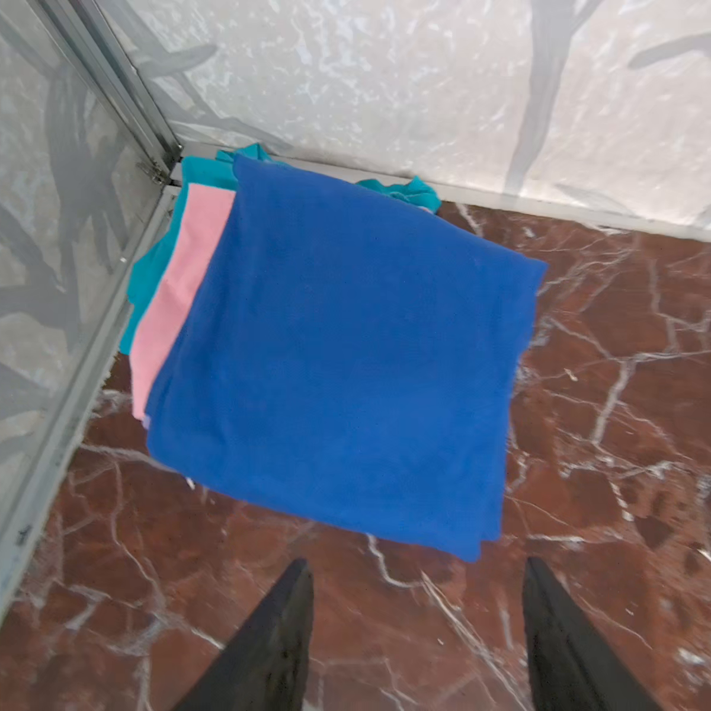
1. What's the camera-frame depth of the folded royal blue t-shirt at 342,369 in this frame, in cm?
27.2 cm.
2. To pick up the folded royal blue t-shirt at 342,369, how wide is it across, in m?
0.223 m.
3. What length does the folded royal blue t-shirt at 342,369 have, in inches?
12.5 in.
